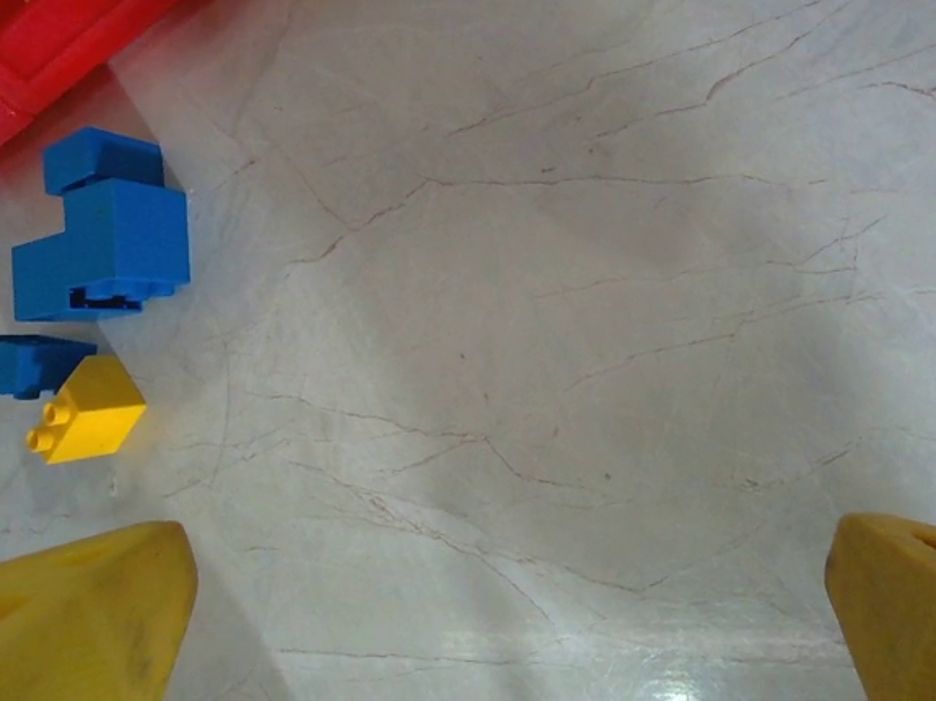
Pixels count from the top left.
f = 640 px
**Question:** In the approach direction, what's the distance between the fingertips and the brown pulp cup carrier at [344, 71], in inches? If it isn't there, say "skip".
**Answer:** skip

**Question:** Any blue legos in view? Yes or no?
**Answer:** Yes.

